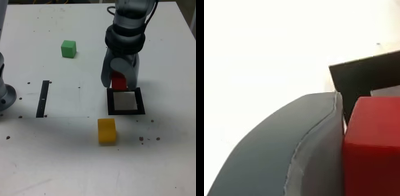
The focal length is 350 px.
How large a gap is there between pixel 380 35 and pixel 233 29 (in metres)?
0.078

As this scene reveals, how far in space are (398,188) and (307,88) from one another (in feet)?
0.310

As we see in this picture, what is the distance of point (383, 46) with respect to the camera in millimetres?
175

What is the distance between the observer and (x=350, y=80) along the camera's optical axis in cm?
18.6

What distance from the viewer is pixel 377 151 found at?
110 mm

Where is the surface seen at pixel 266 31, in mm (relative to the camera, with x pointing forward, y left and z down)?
(188, 18, -34)

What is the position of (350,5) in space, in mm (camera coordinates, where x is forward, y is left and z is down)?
(171, -24, -45)

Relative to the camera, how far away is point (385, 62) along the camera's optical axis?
177mm

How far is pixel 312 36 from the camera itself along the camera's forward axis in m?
0.182

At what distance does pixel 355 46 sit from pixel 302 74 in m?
0.034

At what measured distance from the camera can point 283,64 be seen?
193mm

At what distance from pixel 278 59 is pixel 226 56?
3.0cm

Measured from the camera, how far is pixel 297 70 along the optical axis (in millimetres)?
192

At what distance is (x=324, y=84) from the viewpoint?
191mm

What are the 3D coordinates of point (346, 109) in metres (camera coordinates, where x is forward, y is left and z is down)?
(0.194, -0.025, 0.007)

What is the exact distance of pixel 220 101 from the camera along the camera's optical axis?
0.214 m
